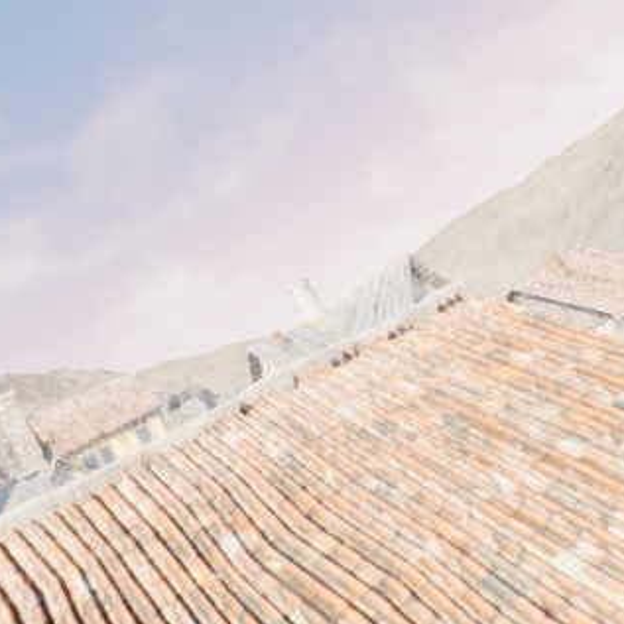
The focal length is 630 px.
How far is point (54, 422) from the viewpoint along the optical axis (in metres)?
33.6

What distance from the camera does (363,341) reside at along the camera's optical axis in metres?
7.74

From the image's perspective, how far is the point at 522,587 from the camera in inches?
186

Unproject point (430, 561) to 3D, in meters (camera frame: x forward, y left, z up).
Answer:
(4.84, -0.84, -1.89)

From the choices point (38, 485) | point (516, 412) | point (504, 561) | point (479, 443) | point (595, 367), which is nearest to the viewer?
point (504, 561)

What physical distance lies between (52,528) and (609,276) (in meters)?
28.4

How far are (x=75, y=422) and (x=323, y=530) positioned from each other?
3215 cm

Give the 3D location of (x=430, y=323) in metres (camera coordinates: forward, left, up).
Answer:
(8.16, -1.37, -0.19)

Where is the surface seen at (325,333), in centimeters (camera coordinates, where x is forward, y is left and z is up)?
(3673, -52, -142)

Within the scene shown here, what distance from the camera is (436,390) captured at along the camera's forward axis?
22.6 feet

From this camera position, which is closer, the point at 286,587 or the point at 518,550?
the point at 286,587

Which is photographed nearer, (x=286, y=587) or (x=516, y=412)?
(x=286, y=587)

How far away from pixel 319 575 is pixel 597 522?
222 centimetres

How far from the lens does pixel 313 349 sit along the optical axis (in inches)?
1374

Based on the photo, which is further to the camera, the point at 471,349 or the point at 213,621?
the point at 471,349

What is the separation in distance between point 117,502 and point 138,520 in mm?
362

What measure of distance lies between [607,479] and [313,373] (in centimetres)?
290

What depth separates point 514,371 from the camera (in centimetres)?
710

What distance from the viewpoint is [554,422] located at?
6334mm

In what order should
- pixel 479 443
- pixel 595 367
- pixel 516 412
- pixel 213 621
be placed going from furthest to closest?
pixel 595 367 > pixel 516 412 > pixel 479 443 > pixel 213 621

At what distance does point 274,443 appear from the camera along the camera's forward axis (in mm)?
6046

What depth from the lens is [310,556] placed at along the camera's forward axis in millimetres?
4867

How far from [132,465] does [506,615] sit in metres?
3.34
